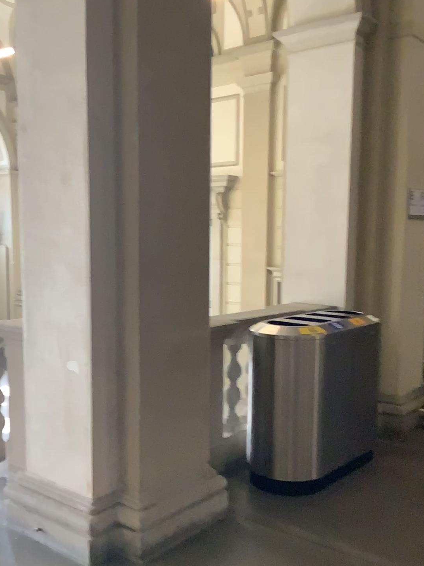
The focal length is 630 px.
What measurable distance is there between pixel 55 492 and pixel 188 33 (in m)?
2.44

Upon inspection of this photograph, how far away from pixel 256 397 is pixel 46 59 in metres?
2.38

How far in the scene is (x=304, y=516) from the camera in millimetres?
3507

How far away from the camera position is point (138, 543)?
9.83ft

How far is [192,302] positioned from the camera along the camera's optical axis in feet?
10.7

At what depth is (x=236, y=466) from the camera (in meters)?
4.28

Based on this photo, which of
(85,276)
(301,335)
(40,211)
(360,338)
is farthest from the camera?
(360,338)

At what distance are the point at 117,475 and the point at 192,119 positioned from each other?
185 centimetres

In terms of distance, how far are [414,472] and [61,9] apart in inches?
138

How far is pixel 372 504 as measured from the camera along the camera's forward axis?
3.69 m

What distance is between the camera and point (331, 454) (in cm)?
397

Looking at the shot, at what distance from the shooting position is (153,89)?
307cm

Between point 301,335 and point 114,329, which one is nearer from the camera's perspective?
point 114,329

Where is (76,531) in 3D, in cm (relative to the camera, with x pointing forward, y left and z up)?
(301, 66, -121)

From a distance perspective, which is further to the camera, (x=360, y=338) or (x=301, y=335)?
(x=360, y=338)

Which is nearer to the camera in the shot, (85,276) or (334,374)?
(85,276)

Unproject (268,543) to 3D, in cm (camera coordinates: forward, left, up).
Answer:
(318, -29, -132)

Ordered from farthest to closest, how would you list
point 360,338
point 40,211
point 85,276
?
point 360,338 → point 40,211 → point 85,276

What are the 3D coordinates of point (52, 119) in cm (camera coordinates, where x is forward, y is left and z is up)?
(304, 77, 79)

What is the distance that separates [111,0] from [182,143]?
734mm

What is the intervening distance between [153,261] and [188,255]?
0.20 metres

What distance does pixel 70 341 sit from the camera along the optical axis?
10.0 feet

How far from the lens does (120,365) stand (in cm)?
310
